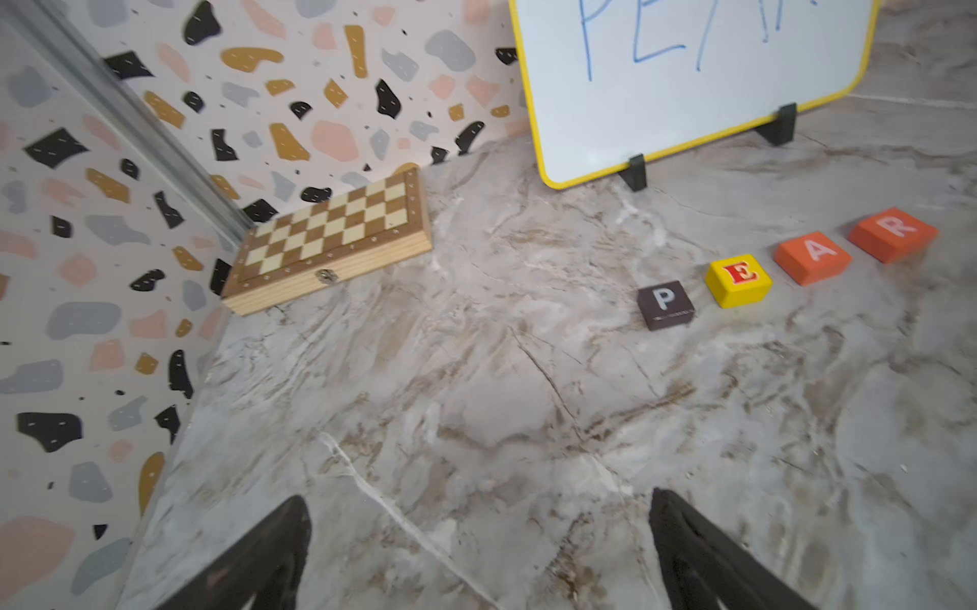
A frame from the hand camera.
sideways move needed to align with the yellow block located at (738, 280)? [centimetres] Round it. Right: 18 centimetres
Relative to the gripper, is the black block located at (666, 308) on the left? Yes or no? No
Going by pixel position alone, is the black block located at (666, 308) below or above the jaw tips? Above
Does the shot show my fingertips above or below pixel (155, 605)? Above
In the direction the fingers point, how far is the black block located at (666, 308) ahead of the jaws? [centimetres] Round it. Approximately 16 centimetres
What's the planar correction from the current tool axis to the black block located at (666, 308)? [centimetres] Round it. Right: 13 centimetres; down: 2 centimetres
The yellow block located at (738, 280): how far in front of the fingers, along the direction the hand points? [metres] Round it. Approximately 0.17 metres
